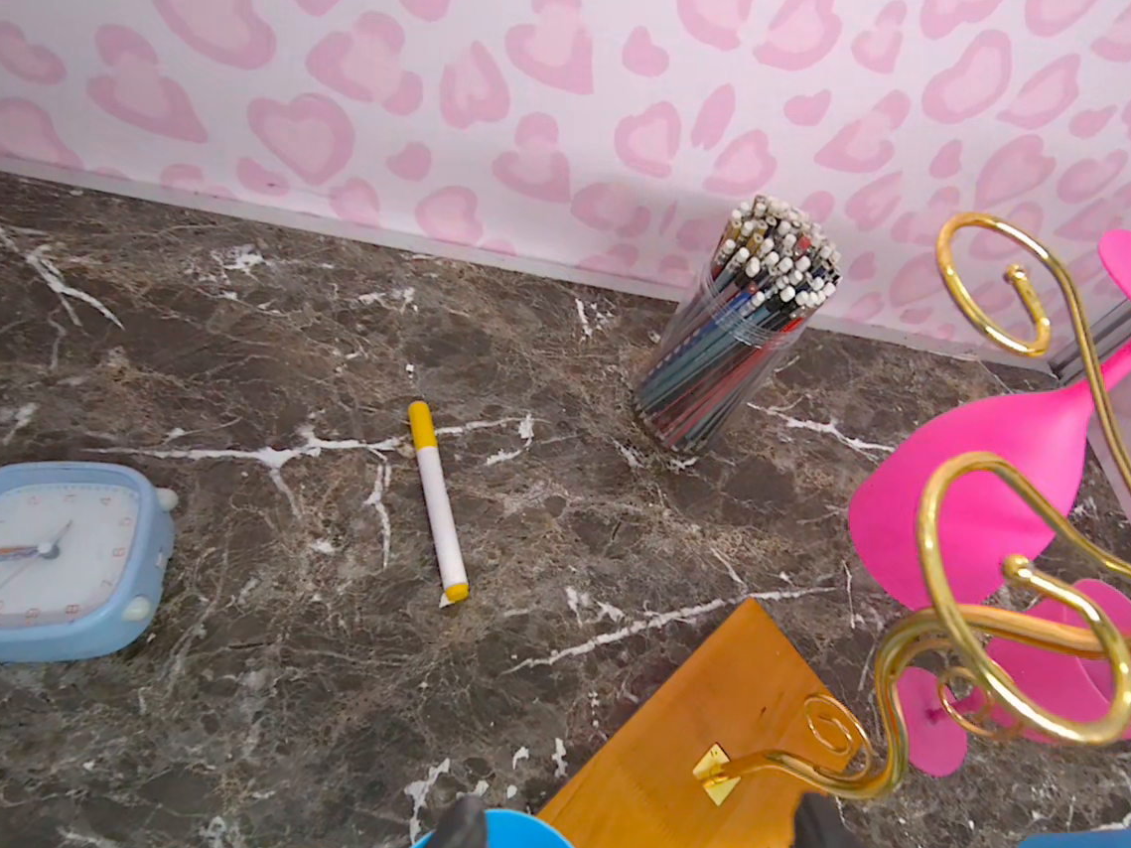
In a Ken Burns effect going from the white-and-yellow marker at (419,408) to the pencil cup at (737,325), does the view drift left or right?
right
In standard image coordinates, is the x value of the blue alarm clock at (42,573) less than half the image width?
yes
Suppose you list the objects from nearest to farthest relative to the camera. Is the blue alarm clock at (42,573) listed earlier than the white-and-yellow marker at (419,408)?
yes
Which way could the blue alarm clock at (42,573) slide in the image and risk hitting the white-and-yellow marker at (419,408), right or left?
right
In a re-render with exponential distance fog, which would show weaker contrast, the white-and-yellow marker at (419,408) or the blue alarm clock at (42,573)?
the white-and-yellow marker
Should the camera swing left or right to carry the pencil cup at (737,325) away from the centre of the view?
left
